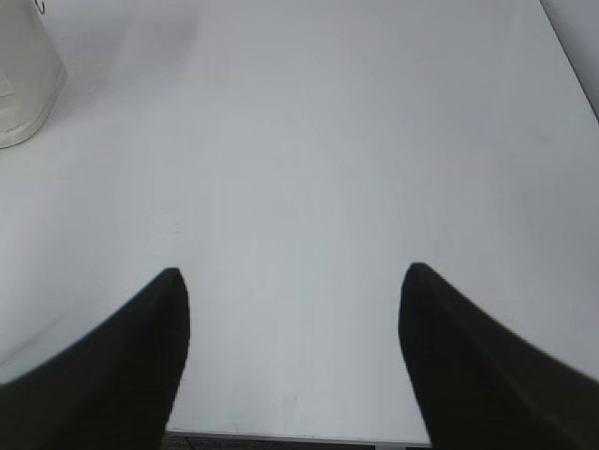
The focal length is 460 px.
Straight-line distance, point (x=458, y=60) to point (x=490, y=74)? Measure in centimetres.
4 centimetres.

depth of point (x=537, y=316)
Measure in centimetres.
34 centimetres.

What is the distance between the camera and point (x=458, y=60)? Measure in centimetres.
51 centimetres.

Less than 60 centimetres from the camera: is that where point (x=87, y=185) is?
Yes.

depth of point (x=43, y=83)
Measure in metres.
0.44 metres.

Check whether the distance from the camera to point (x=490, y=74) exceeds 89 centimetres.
No.

